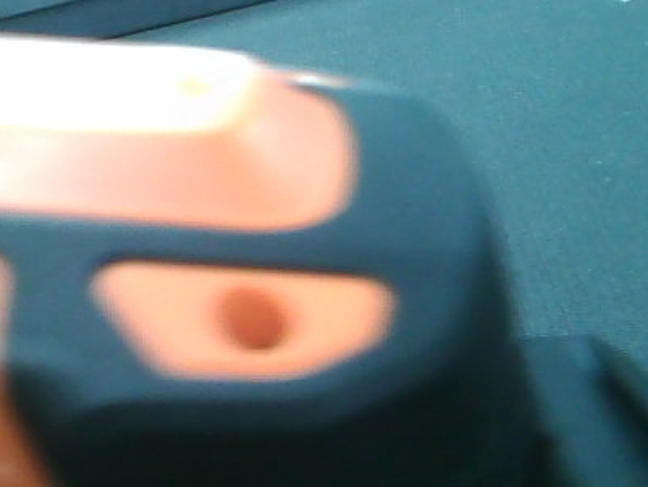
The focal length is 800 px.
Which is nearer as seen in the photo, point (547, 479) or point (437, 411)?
point (437, 411)

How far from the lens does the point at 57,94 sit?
7.5 centimetres

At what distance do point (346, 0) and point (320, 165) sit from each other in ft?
1.97

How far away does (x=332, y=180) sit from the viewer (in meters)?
0.07

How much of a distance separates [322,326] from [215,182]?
0.052ft

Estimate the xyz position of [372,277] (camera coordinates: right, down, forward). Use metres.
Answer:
(0.004, 0.003, 0.065)

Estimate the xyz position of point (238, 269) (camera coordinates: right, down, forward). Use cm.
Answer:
(-0.7, 0.2, 6.5)

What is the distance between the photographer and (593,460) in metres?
0.08

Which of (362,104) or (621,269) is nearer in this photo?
(362,104)

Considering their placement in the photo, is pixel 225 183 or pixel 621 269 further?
pixel 621 269

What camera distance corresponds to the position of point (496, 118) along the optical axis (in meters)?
0.42

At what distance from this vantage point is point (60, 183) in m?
0.07

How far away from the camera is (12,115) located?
0.232 feet

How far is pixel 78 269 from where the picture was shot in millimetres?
62

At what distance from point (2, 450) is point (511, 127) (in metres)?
0.38

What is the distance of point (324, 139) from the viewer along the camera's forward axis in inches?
2.90

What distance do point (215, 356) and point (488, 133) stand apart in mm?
366

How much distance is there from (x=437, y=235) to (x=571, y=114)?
36.6 cm

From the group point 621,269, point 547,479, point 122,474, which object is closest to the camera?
point 122,474

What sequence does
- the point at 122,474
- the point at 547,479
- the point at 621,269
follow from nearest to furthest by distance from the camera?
the point at 122,474 < the point at 547,479 < the point at 621,269

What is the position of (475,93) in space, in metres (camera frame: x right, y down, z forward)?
(0.084, -0.084, 0.453)

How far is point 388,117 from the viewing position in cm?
7.9

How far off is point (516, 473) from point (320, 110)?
38 millimetres
